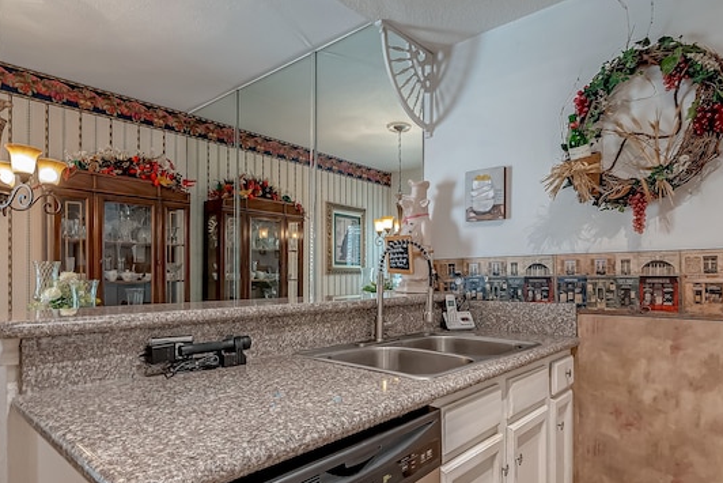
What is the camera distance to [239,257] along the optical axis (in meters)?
3.87

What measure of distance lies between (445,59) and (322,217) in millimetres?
1420

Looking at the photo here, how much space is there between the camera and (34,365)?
3.41 feet

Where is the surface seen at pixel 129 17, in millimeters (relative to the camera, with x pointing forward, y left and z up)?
(2564, 1364, 1317)

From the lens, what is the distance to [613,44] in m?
2.01

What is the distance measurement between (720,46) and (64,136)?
412 centimetres

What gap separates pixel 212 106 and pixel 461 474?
3724 millimetres

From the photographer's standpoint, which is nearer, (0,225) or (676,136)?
(676,136)

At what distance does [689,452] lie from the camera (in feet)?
5.71

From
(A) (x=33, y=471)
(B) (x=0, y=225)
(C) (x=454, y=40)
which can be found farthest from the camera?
(B) (x=0, y=225)

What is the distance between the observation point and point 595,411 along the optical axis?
6.42ft

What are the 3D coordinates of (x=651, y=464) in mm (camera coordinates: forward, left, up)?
(1819, -1169, -900)

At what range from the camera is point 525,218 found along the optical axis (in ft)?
7.32

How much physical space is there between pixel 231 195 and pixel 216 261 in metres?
0.64

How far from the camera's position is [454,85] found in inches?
100

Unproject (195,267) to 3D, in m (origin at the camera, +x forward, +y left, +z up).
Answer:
(4.12, 1.58, -0.24)

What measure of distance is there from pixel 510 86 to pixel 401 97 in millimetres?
570

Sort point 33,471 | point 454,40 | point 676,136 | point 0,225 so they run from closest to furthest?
point 33,471 < point 676,136 < point 454,40 < point 0,225

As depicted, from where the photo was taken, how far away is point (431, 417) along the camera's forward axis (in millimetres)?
1124

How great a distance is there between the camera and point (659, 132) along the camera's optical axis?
1845 millimetres

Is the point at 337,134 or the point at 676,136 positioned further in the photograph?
the point at 337,134

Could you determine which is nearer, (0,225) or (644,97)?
(644,97)

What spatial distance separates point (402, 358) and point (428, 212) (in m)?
0.95
